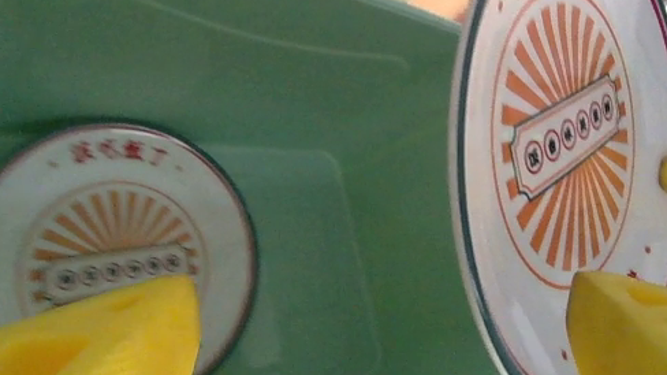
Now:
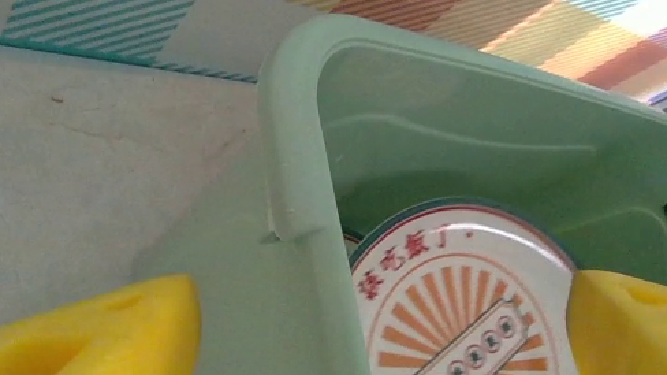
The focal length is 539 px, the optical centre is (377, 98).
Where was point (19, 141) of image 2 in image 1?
out of view
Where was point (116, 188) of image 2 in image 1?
out of view
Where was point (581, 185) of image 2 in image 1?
[408, 101]
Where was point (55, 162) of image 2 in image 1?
out of view
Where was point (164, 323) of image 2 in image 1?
on the gripper
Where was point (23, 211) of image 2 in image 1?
out of view
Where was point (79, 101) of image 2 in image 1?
out of view
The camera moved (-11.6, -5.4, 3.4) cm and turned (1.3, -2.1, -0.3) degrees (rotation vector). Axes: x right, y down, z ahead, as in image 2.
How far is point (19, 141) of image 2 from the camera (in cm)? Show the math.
In image 1: out of view, so can't triangulate
Estimated depth: about 27.7 cm
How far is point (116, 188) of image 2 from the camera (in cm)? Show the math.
In image 1: out of view, so can't triangulate
Estimated depth: about 29.9 cm
